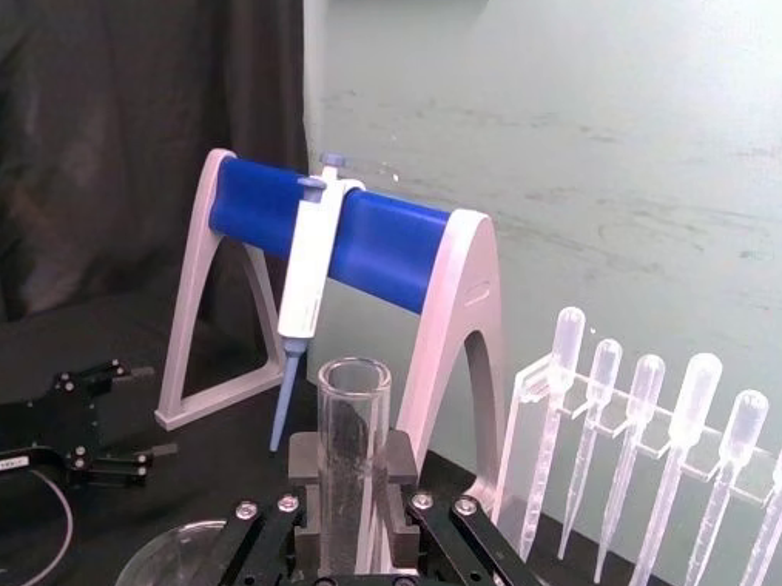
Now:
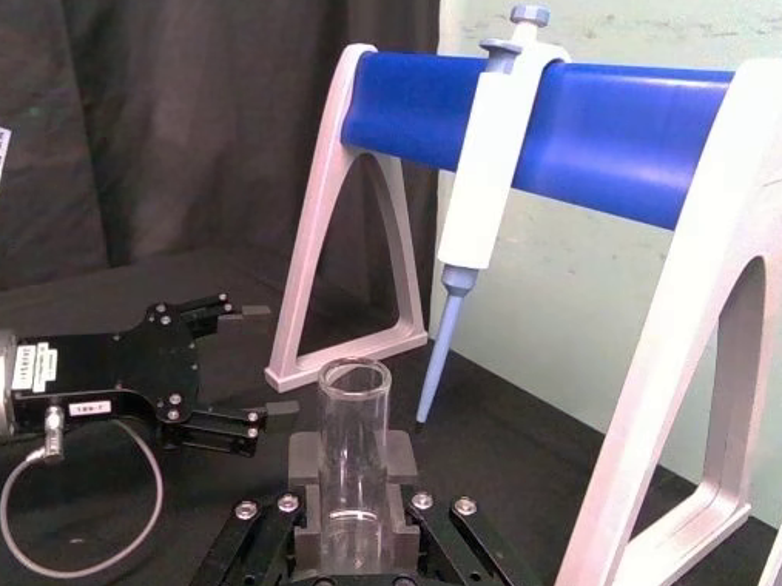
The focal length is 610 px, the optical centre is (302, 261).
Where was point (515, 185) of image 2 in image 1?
[330, 276]
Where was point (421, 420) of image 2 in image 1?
[273, 449]
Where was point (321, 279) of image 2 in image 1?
[207, 325]
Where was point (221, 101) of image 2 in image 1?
[109, 168]
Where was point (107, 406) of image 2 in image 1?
[25, 460]
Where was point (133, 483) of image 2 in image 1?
[45, 519]
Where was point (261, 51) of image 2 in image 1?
[144, 124]
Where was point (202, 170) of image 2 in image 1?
[94, 229]
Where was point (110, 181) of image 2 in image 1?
[7, 244]
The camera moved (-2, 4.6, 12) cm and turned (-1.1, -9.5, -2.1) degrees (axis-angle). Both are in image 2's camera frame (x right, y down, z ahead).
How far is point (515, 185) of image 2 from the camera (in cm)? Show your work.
In image 1: (330, 276)
Lens distortion: small
Without the rotation = (330, 276) rotated by (1.1, 9.5, 2.1) degrees = (433, 267)
Parallax in x = 433 - 515 = -82 px
Pixels from centre = 433 - 302 = 131 px
Depth = (focal length × move right - pixels from centre × move ahead) / parallax = (610 × (-2) - 131 × 12) / (-82) = (-1220 - 1572) / (-82) = -2792 / (-82) = 34.0 cm
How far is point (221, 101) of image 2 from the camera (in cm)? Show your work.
In image 1: (109, 168)
Lens distortion: small
Without the rotation = (109, 168) rotated by (1.1, 9.5, 2.1) degrees = (219, 155)
Parallax in y = 155 - 101 = 54 px
Pixels from centre = 155 - 261 = -106 px
Depth = (focal length × move down - pixels from centre × move ahead) / parallax = (610 × 4.6 - (-106) × 12) / 54 = (2806 - (-1272)) / 54 = 4078 / 54 = 75.5 cm
